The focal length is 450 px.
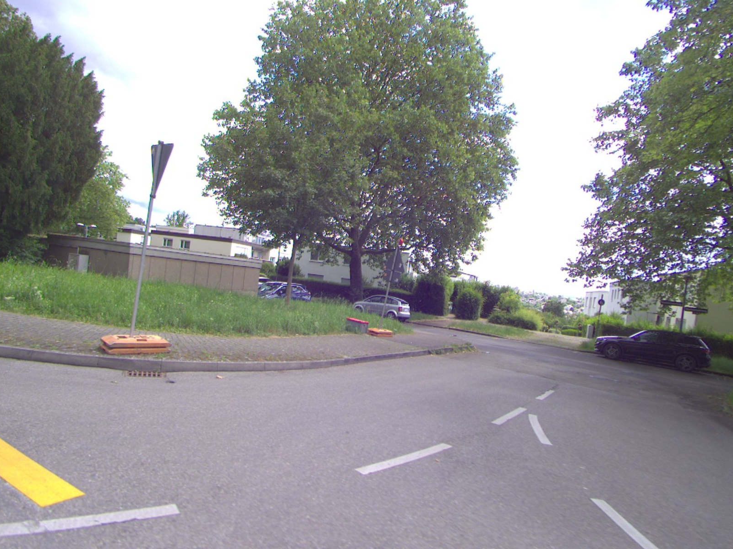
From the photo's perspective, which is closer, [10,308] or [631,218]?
[10,308]

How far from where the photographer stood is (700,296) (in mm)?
26872

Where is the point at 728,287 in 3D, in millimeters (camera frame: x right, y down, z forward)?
(21913, 730, 27131)

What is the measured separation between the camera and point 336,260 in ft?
139

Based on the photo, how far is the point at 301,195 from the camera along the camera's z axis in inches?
531

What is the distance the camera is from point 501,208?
1249 inches

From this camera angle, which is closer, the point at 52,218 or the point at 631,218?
the point at 52,218

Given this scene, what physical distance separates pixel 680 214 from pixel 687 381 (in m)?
6.75

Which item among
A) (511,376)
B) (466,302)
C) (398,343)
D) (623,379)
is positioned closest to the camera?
(511,376)

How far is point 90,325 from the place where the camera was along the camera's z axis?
25.6 feet

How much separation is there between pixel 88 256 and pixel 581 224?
24.4 m

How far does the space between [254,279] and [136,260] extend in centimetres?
547

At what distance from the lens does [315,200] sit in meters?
14.9

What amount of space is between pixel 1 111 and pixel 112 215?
180 ft

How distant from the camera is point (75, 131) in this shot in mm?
16325

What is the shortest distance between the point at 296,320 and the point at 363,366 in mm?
2999

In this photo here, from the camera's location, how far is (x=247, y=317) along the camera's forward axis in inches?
414

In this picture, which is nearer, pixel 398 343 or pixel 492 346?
pixel 398 343

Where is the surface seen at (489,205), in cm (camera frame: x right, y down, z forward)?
(847, -457, 3098)

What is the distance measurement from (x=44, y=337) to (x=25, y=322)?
3.52 feet

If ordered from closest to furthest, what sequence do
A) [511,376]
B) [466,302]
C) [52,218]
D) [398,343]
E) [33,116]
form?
[511,376]
[398,343]
[33,116]
[52,218]
[466,302]

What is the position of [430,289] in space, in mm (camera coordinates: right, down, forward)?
(5353, 1246, 37656)

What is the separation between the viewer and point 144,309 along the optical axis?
8924 millimetres
